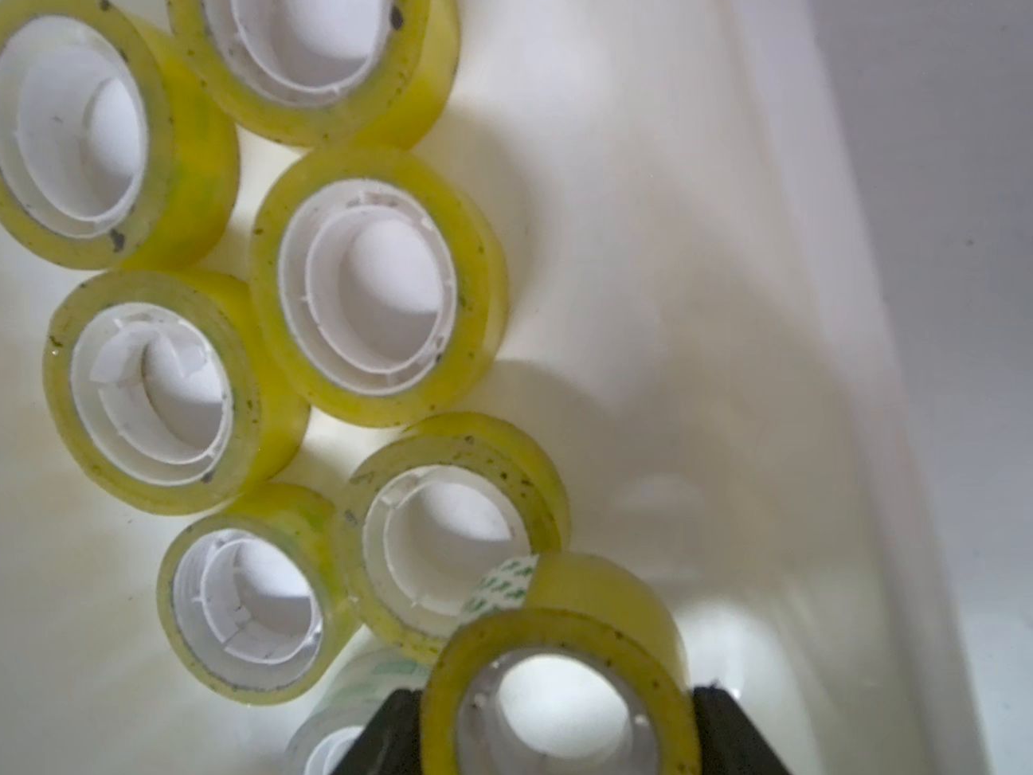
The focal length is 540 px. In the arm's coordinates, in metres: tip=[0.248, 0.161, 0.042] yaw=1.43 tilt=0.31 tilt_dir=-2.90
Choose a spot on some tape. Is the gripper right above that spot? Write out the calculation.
Tape: pixel (98, 137)
Spot straight below the gripper: (569, 611)
Offset right in the image ≈ -0.101 m
Offset up in the image ≈ 0.099 m
Image right, in the arm's axes = (cos(yaw), sin(yaw)) = (cos(1.43), sin(1.43)) = (0.140, 0.990)
Image up, in the arm's axes = (-sin(yaw), cos(yaw)) = (-0.990, 0.140)
Move = offset right × image right + offset up × image up = -0.101 × (0.140, 0.990) + 0.099 × (-0.990, 0.140) = (-0.112, -0.086) m
New position = tip + move = (0.248, 0.161) + (-0.112, -0.086) = (0.136, 0.075) m
Distance to move = √((-0.112)² + (-0.086)²) = 0.141 m
Lined up (within 0.02 m)? 0.141 ≥ 0.02, so no
